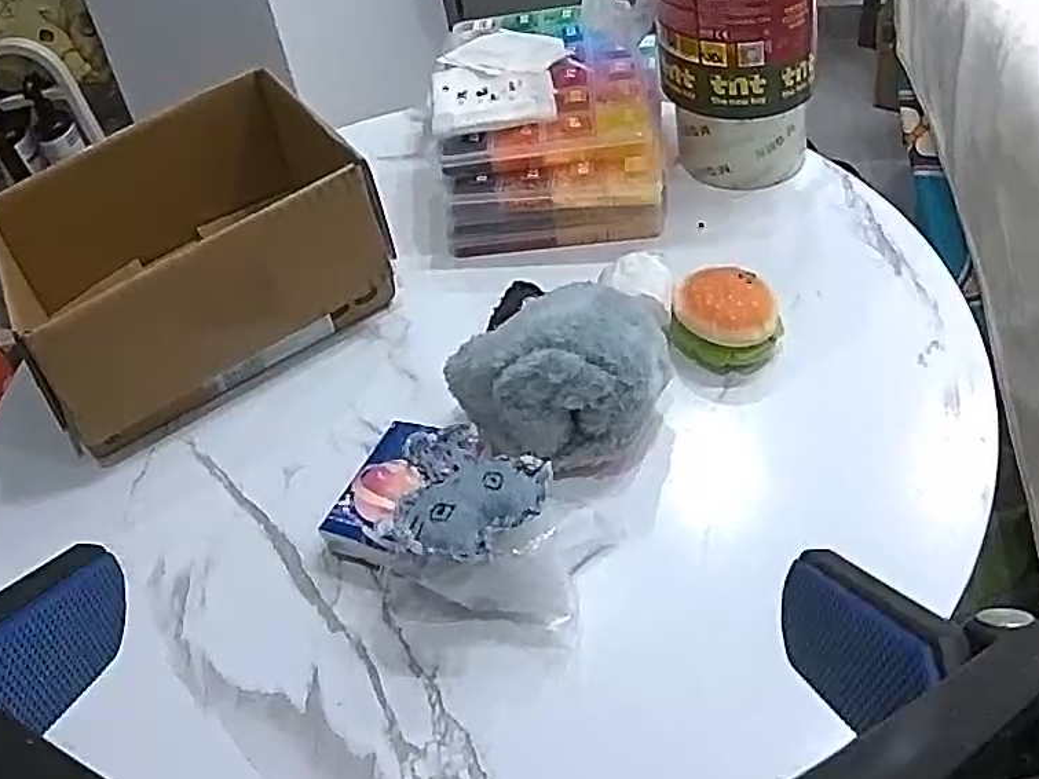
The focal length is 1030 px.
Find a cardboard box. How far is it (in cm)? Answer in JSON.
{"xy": [127, 351], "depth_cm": 50.9}
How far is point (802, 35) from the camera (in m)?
0.558
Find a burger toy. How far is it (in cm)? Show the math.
Pixel: (723, 308)
Opposite edges: (725, 267), (725, 370)
Apparent size = 370 - 267 = 103 px
Real size ≈ 5.3 cm
Distance = focal length × real size / apparent size = 1030 × 5.3 / 103 = 53.0 cm
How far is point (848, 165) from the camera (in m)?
1.736
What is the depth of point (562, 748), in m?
0.377
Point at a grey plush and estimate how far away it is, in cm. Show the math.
Pixel: (570, 376)
Opposite edges: (525, 307), (616, 455)
Apparent size = √((616 - 525)² + (455 - 307)²) = 174 px
Real size ≈ 7.9 cm
Distance = focal length × real size / apparent size = 1030 × 7.9 / 174 = 46.8 cm
